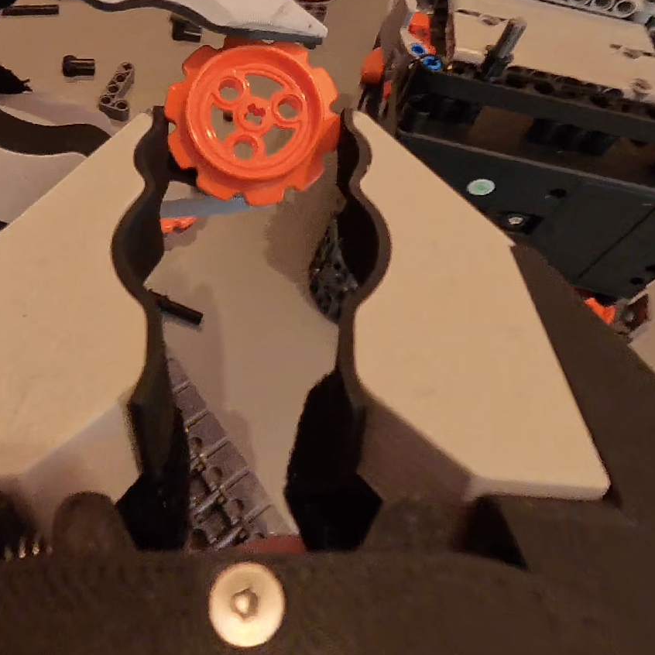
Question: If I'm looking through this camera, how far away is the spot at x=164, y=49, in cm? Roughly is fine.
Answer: 30 cm

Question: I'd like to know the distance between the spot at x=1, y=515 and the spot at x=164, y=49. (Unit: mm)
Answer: 294 mm

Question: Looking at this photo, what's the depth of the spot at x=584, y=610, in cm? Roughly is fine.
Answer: 6 cm

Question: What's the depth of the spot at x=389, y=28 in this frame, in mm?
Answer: 209 mm

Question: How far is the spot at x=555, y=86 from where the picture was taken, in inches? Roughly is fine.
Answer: 7 in

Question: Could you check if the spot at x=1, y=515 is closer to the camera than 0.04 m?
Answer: nope

